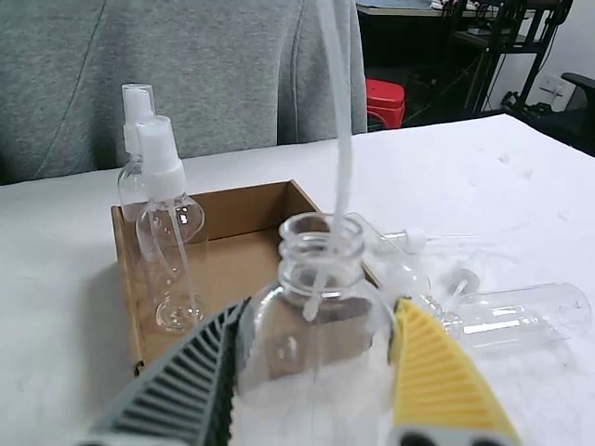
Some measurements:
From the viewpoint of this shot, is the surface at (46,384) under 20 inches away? yep
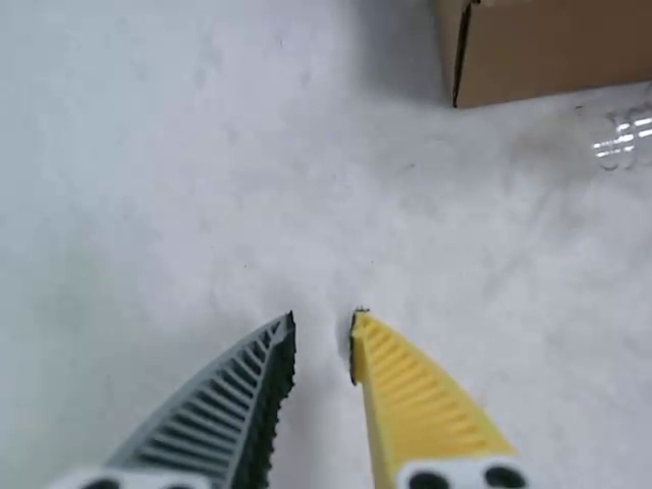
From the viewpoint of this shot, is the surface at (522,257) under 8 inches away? yep
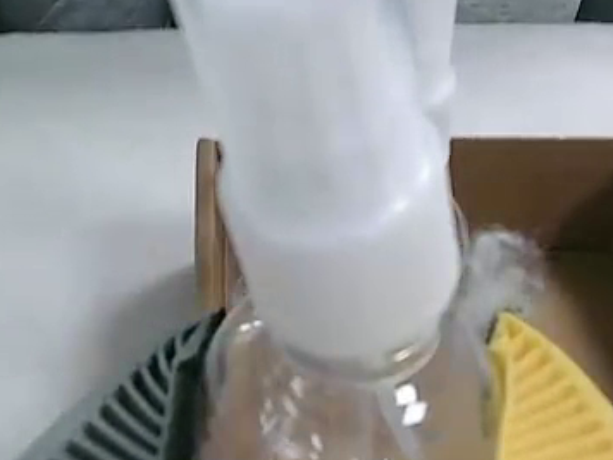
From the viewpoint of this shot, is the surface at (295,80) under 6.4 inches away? yep
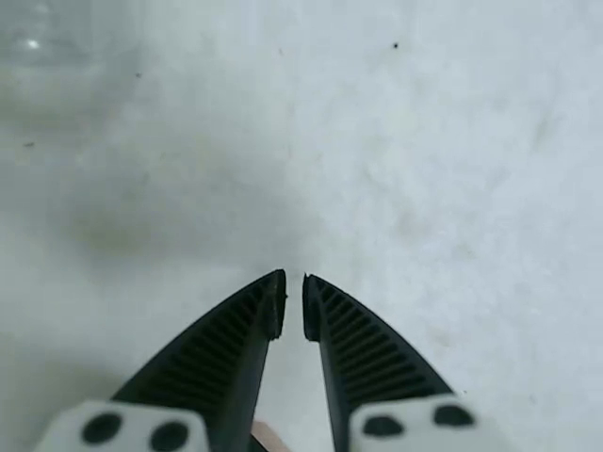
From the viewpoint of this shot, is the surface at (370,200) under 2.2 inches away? nope
